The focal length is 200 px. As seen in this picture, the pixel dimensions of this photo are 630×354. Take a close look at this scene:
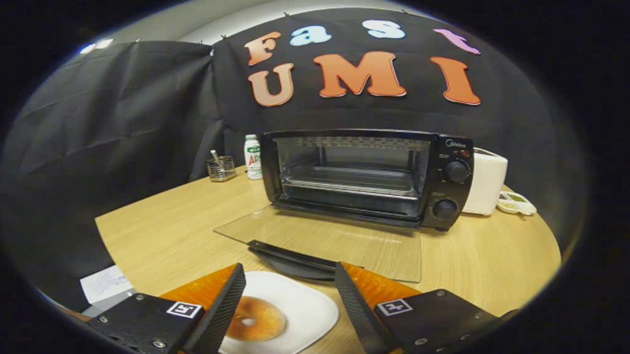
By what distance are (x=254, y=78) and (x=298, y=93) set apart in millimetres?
303

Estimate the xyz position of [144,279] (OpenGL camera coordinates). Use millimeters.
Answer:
(-231, -156, -166)

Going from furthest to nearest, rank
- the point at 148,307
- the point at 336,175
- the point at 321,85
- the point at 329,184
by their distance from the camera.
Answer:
1. the point at 321,85
2. the point at 336,175
3. the point at 329,184
4. the point at 148,307

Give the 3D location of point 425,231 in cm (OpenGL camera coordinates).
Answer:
(17.5, -9.0, -27.1)

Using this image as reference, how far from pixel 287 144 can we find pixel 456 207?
0.31 metres

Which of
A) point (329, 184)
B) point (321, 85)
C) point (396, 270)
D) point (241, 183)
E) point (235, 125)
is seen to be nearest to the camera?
point (396, 270)

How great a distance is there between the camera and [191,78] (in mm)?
900

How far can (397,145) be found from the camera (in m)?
0.27

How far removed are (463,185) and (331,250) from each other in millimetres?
209

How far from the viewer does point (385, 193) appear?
0.30 m

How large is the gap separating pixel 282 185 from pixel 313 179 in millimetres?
58

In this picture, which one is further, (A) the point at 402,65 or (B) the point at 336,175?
(A) the point at 402,65

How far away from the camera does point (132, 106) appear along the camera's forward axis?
623 mm

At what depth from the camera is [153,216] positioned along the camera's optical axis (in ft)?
1.26

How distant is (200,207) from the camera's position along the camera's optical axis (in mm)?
447

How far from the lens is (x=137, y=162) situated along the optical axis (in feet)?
2.30

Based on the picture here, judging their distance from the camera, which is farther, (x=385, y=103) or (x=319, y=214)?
(x=385, y=103)

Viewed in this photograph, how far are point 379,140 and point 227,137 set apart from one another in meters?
1.11

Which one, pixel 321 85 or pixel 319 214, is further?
pixel 321 85

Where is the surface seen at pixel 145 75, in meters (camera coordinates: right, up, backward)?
(-0.844, 0.664, -0.641)

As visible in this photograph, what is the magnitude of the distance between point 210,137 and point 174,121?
0.25m

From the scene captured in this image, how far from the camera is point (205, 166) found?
3.465ft

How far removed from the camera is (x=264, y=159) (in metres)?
0.36
